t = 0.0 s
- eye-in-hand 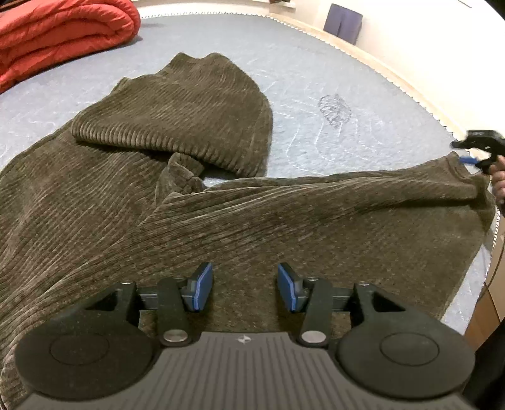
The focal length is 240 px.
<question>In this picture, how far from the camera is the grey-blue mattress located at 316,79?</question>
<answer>It's 0.501 meters away.</answer>
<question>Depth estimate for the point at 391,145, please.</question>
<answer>It's about 0.383 meters away.</answer>
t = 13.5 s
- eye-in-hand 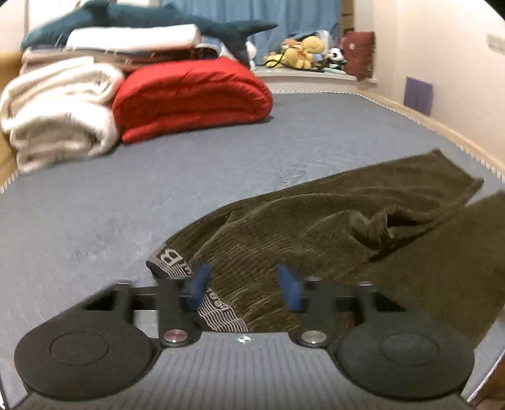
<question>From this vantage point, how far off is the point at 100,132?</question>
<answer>Approximately 0.641 meters.</answer>
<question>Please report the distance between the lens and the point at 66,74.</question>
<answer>0.537 meters or so.</answer>
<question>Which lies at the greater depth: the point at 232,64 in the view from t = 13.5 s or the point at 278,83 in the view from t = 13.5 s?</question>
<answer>The farther one is the point at 278,83 in the view from t = 13.5 s.</answer>
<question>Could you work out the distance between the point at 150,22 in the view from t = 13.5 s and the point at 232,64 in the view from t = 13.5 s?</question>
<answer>0.395 meters</answer>
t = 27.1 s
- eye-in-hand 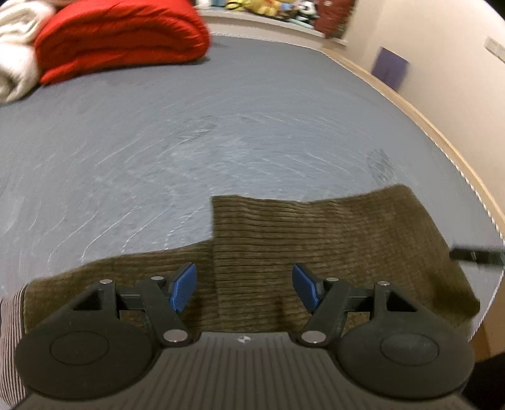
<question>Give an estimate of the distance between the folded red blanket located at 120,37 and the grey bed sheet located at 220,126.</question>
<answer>0.460 meters or so.</answer>
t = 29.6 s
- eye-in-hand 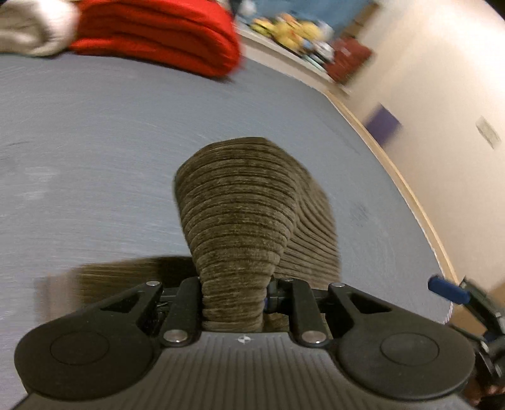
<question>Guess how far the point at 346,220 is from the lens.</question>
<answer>Approximately 0.519 meters.</answer>
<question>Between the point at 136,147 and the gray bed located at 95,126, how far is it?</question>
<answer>Somewhere around 0.099 meters.</answer>
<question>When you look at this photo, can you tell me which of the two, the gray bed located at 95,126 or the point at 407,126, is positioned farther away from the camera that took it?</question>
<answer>The point at 407,126, it's more distant.</answer>
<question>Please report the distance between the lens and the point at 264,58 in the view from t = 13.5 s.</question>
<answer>About 1.469 meters.</answer>
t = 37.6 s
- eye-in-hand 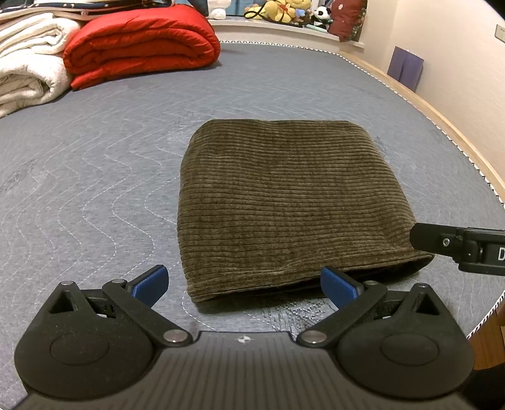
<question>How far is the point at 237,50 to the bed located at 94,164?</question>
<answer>Around 0.926 meters.</answer>
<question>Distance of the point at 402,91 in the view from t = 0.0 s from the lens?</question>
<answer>Depth: 0.637 meters.</answer>
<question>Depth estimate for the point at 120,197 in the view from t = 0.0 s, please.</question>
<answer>0.193 meters or so.</answer>
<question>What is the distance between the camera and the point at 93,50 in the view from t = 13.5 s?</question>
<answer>It's roughly 0.553 meters from the lens.</answer>
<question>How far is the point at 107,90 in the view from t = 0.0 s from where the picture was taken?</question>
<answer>Depth: 0.342 meters.</answer>
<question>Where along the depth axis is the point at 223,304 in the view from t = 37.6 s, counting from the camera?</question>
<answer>About 0.204 meters.</answer>
